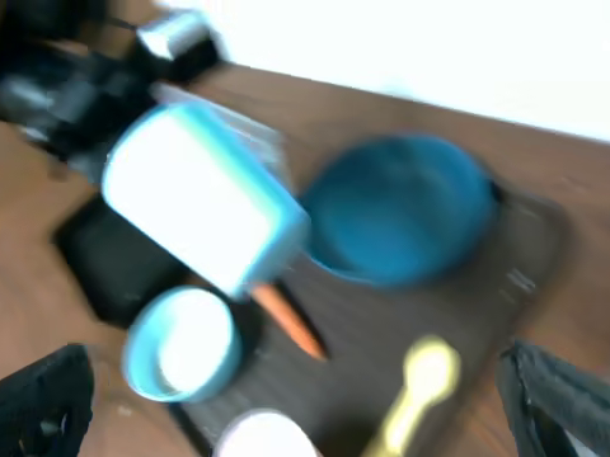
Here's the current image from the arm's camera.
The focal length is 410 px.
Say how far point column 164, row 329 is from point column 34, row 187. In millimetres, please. 596 mm
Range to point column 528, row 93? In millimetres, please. 472 mm
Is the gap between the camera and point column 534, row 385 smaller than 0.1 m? yes
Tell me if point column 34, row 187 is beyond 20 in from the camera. yes
